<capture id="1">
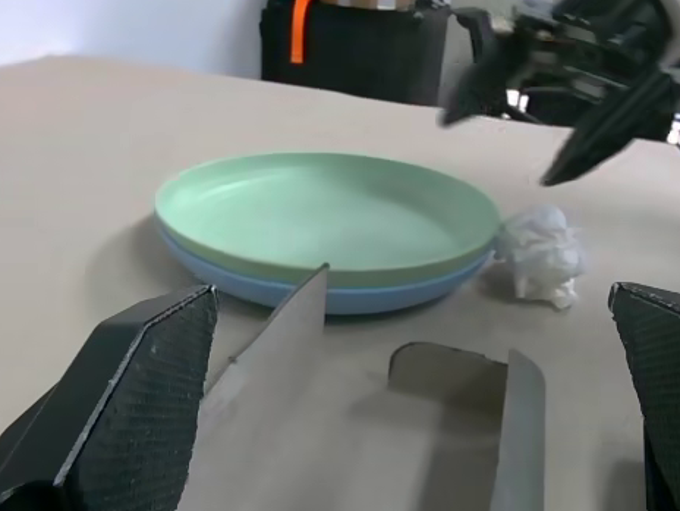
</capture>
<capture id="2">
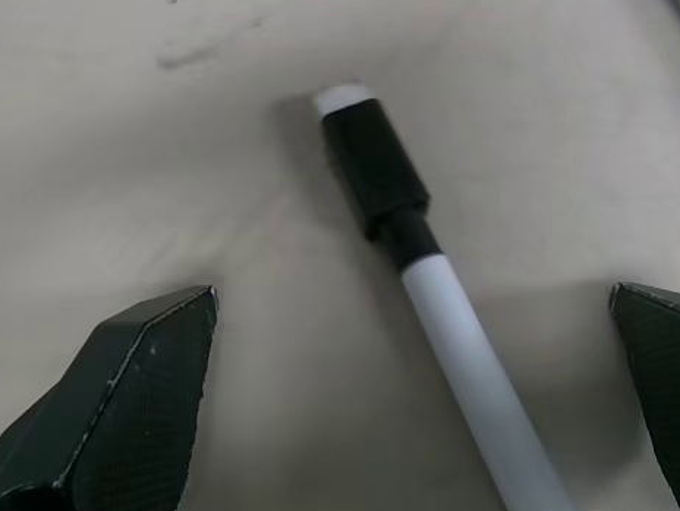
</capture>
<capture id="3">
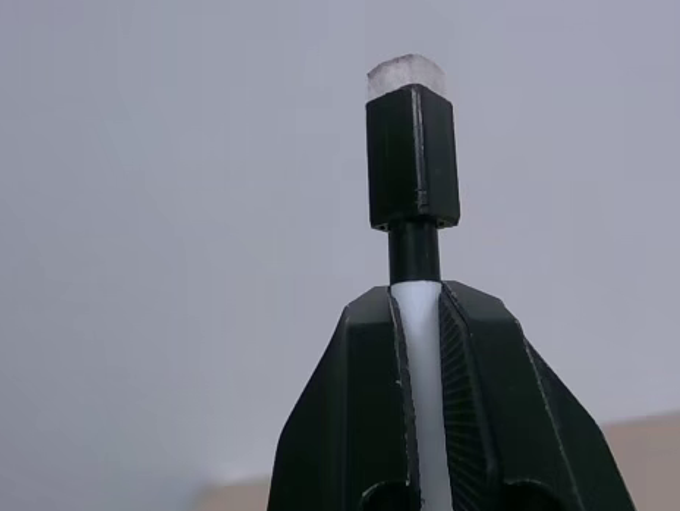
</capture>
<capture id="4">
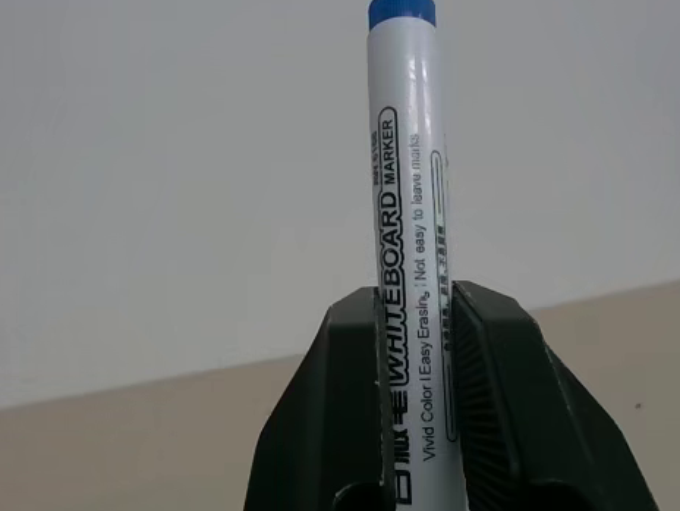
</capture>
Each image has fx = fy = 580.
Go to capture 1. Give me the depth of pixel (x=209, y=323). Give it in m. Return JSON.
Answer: {"value_m": 0.100}
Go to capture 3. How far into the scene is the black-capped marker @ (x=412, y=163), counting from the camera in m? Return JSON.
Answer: {"value_m": 0.103}
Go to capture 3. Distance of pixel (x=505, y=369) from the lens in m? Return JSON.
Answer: {"value_m": 0.067}
